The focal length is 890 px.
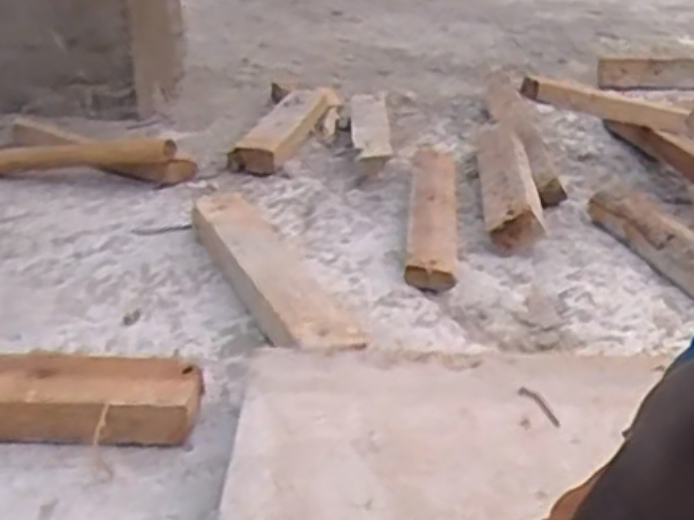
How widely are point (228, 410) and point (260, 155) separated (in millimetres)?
515

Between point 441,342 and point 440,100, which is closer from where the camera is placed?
point 441,342

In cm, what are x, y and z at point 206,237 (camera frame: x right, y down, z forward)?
(-14.7, -2.4, 95.4)

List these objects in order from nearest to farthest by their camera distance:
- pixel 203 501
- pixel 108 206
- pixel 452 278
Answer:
pixel 203 501, pixel 452 278, pixel 108 206

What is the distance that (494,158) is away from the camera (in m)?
1.113

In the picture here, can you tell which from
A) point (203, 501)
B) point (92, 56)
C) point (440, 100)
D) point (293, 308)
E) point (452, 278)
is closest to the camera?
point (203, 501)

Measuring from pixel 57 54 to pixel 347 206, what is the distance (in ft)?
1.769

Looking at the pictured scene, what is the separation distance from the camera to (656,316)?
835 mm

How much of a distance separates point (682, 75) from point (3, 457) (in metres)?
1.320

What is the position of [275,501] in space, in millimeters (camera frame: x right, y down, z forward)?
(-44, 154, 581)

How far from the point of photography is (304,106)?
1.345 meters

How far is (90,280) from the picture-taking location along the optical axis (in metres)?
0.934

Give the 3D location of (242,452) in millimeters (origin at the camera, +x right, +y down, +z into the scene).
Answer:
(-69, 130, 618)

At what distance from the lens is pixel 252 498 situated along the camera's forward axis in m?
0.585

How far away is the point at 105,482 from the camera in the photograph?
662 millimetres

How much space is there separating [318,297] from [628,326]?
294 mm

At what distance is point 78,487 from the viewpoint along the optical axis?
657 millimetres

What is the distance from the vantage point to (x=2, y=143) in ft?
4.112

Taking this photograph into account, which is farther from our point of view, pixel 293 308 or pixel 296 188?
pixel 296 188

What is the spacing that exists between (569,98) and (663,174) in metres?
0.189

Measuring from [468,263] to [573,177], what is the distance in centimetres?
31.1

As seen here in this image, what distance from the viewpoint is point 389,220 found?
1.047 m

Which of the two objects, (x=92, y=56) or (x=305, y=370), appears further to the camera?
(x=92, y=56)
